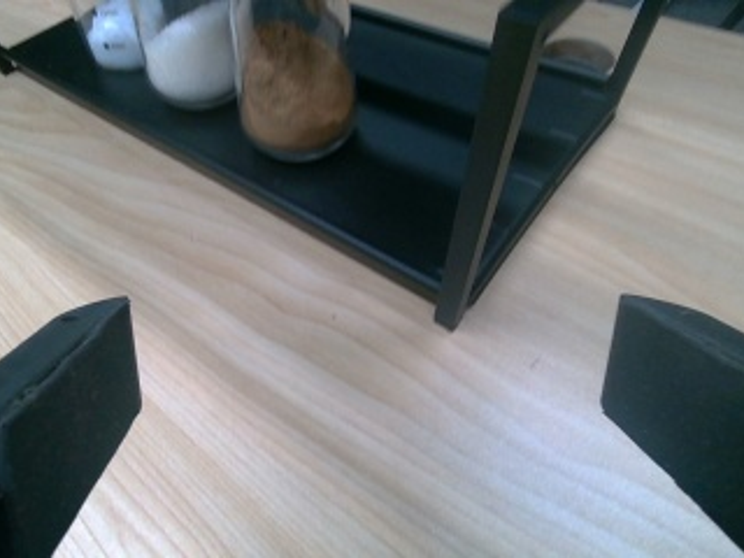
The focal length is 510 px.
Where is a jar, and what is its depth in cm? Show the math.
Position in the image: (294, 80)
Edges: (237, 83), (353, 75)
Apparent span = sqrt((353 - 237)**2 + (83 - 75)**2) = 116 px
Actual span ~ 6.1 cm
Depth = focal length * actual span / apparent span = 510 * 6.1 / 116 = 26.8 cm
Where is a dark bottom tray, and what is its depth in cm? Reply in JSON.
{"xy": [370, 196], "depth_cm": 26.0}
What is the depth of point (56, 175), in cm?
30.4
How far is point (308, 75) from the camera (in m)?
0.246
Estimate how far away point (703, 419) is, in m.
0.070
